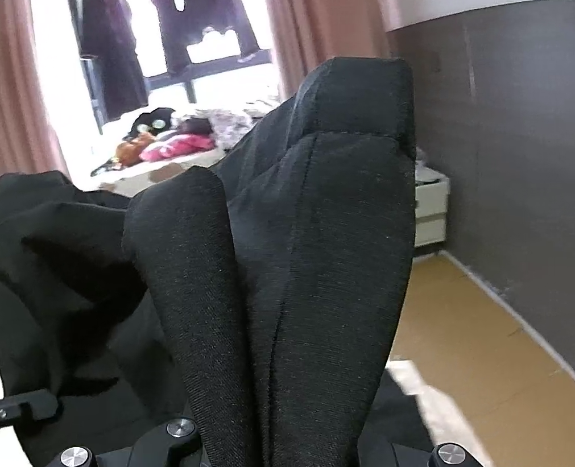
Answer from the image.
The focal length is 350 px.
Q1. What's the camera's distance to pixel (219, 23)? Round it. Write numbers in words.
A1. one hundred seventy-eight centimetres

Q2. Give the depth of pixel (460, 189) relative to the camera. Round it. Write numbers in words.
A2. one hundred forty-four centimetres

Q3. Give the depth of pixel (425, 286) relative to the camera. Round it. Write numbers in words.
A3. one hundred forty-six centimetres

